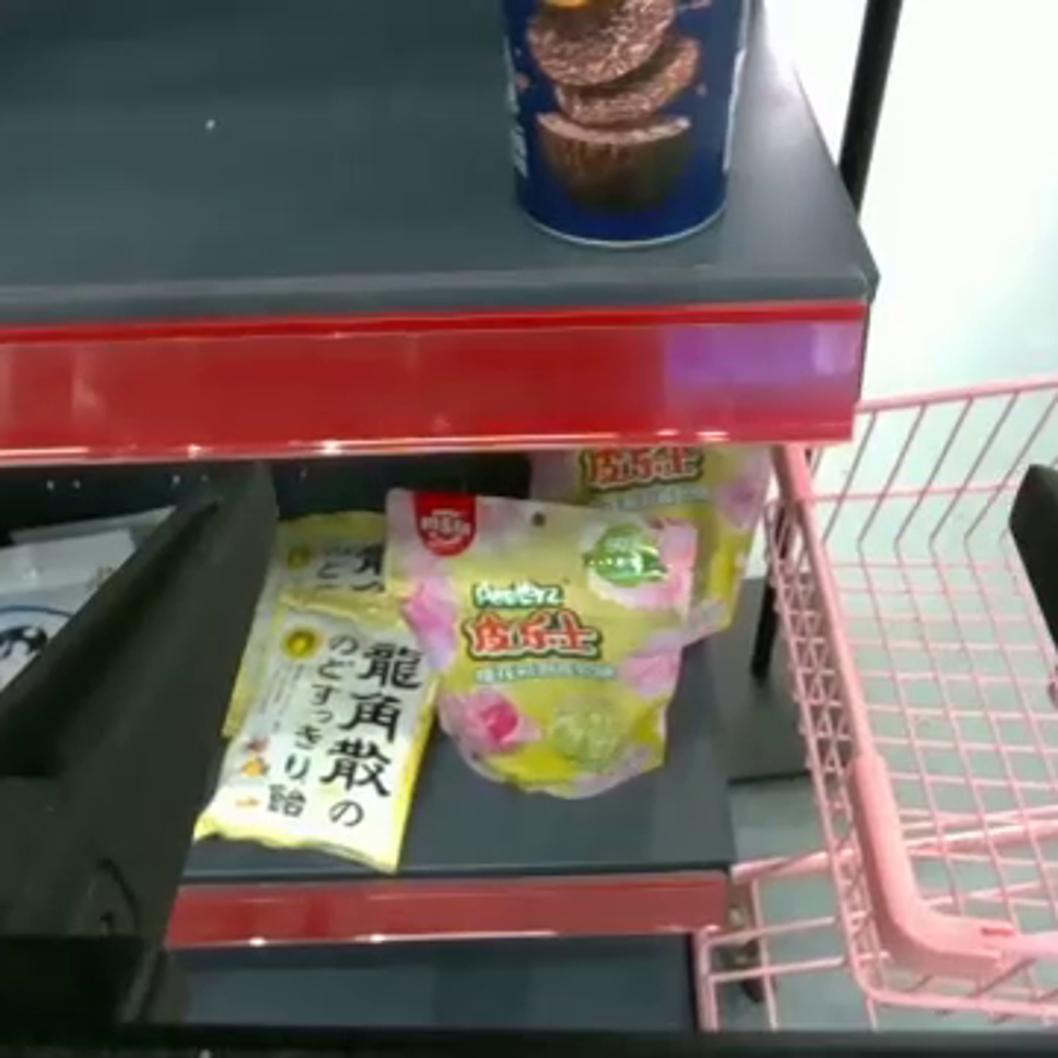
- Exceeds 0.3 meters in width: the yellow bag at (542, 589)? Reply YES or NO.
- NO
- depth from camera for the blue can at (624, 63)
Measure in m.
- Roughly 0.241 meters.
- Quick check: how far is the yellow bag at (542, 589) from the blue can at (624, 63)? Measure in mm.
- About 332 millimeters, straight-line.
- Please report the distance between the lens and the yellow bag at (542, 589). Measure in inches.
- Its depth is about 21.1 inches.
